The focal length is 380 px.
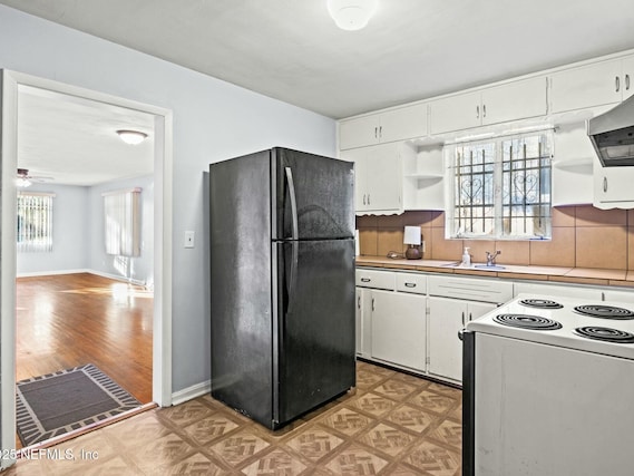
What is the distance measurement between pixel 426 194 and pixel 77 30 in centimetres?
296

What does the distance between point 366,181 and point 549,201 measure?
5.38 feet

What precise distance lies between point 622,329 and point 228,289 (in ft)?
7.17

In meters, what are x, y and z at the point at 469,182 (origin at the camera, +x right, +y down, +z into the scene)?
(1.42, -0.52, 3.50)

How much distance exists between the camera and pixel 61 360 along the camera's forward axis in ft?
11.9

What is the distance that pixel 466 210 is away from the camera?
352 centimetres

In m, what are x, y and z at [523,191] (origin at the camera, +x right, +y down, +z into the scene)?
(1.75, -0.40, 3.18)

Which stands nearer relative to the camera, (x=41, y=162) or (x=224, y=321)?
(x=224, y=321)

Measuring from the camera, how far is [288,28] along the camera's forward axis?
7.37 ft

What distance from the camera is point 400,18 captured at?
6.90 ft

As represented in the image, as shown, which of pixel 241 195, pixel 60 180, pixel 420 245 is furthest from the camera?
pixel 60 180

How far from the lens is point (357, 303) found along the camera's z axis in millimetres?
3509

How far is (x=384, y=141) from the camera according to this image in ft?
12.1

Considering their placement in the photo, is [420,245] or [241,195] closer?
[241,195]

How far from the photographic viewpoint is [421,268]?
307cm

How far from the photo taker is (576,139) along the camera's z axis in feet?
9.36

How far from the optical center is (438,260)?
11.9ft

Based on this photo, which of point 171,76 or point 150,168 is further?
point 150,168

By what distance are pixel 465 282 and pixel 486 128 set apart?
1271 mm

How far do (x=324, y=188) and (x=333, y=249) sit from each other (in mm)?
420

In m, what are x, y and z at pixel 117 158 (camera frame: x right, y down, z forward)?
(-3.29, -1.31, 6.47)

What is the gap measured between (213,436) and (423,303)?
178 centimetres

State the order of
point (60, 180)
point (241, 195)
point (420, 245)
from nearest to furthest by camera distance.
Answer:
point (241, 195) < point (420, 245) < point (60, 180)
